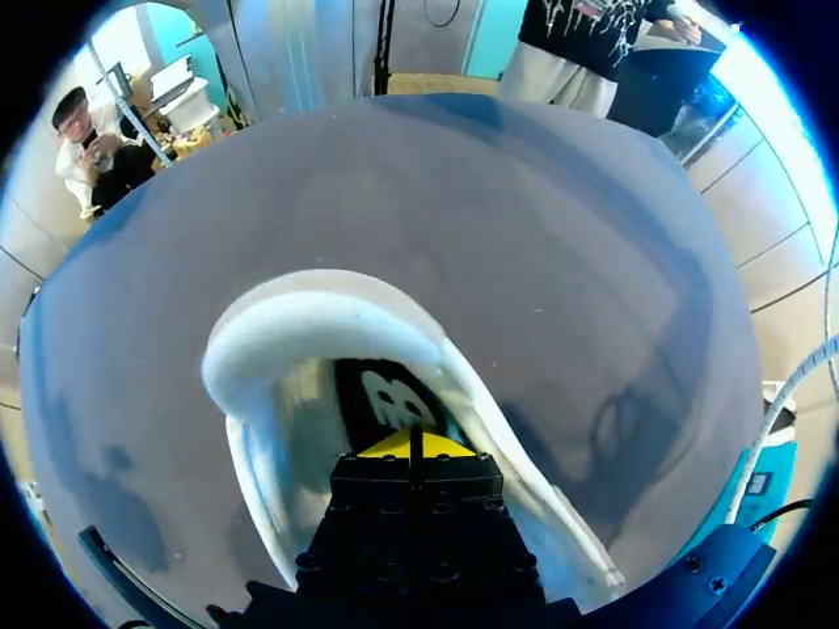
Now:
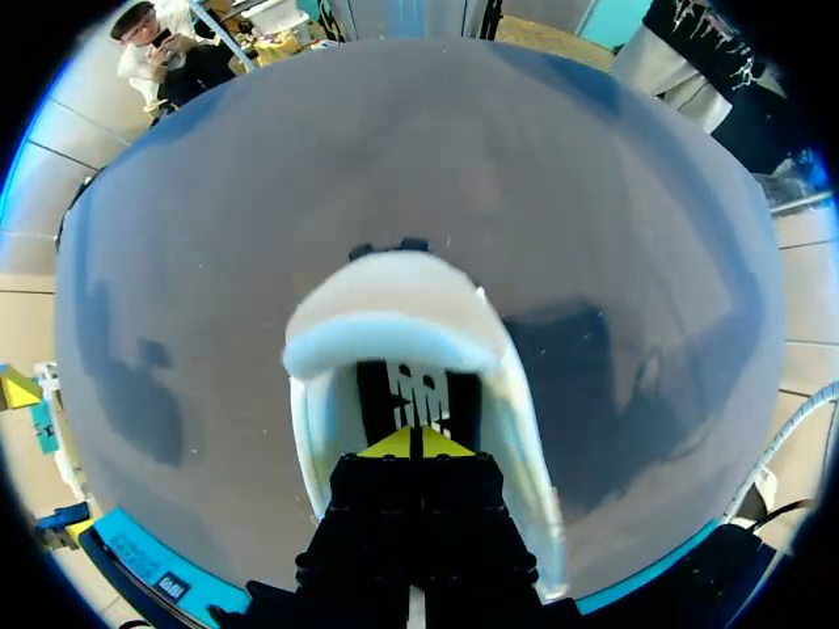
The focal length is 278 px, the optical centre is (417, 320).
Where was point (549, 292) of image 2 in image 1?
[482, 312]
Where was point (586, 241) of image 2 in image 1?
[504, 253]
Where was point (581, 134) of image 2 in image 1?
[475, 158]
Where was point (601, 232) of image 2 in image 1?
[516, 241]
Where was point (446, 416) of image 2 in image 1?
hidden
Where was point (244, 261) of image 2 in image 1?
[182, 351]
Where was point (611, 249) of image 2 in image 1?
[532, 253]
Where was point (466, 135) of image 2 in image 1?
[366, 189]
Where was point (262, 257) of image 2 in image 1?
[198, 344]
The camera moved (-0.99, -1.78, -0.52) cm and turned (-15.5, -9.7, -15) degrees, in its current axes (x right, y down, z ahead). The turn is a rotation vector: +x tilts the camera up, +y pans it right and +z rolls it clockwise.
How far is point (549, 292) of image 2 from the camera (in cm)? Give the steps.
Match in image 1: (482, 312)
Lens distortion: too large to triangulate
Depth ≈ 16.6 cm
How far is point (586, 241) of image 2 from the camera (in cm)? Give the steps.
Match in image 1: (504, 253)
Lens distortion: too large to triangulate
Depth ≈ 16.5 cm
